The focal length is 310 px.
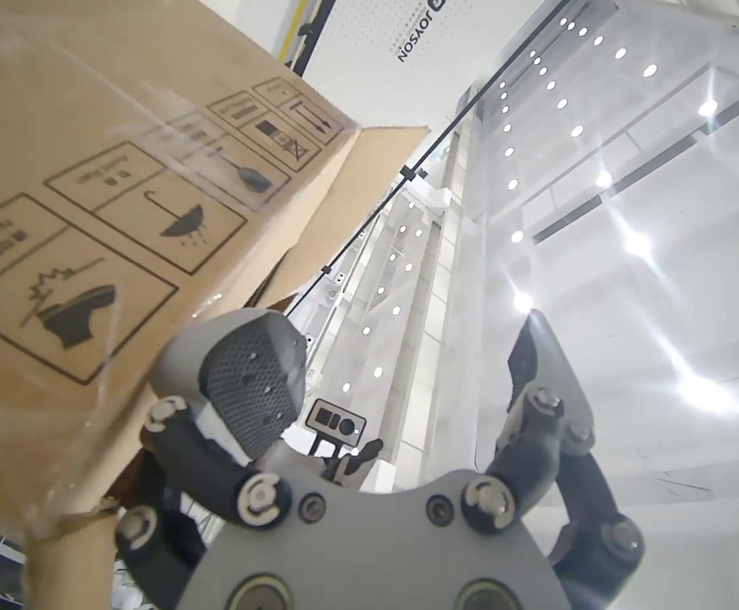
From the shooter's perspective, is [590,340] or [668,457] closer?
[668,457]

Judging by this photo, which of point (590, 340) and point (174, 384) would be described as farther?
point (590, 340)

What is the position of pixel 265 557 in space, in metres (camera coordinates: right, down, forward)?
(-0.020, 0.047, 0.056)

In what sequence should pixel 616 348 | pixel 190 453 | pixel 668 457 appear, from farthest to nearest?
pixel 616 348 > pixel 668 457 > pixel 190 453

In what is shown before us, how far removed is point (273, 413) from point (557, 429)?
0.298 feet

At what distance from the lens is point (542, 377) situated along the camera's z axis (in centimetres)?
9.3

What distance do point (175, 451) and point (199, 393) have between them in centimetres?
1.5

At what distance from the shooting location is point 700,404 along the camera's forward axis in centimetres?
237.4

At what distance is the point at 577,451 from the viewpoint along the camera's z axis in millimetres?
79

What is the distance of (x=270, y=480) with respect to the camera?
63 mm

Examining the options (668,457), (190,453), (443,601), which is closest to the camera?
(443,601)

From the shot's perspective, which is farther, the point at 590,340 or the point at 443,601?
the point at 590,340

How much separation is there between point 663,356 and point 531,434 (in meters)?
3.879

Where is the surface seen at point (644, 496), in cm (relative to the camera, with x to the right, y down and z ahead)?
(238.7, 168.2, 247.6)

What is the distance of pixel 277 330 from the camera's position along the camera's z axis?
109 mm

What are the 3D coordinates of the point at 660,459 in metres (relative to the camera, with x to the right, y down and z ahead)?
(2.534, 1.356, 2.483)

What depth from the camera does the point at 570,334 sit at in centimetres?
365.3

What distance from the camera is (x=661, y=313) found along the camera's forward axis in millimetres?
2893

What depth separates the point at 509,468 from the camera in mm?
70

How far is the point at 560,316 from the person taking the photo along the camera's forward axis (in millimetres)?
3858

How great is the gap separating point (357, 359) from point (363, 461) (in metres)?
5.490

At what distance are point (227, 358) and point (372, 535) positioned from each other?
6.1cm

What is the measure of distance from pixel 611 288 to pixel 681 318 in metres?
0.792
